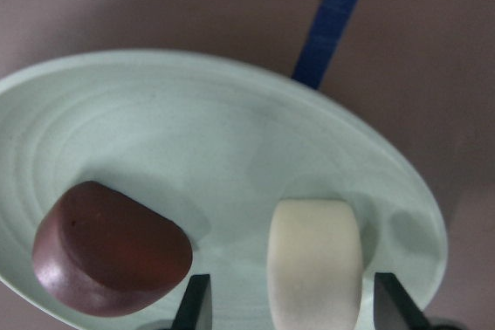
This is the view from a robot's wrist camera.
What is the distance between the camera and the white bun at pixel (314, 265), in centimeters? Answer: The white bun at pixel (314, 265) sits about 14.7 cm away.
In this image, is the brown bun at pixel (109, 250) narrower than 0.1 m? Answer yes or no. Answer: yes
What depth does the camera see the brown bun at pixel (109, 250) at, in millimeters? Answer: I'd estimate 156 mm.
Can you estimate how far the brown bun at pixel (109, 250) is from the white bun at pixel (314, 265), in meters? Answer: It's about 0.078 m.
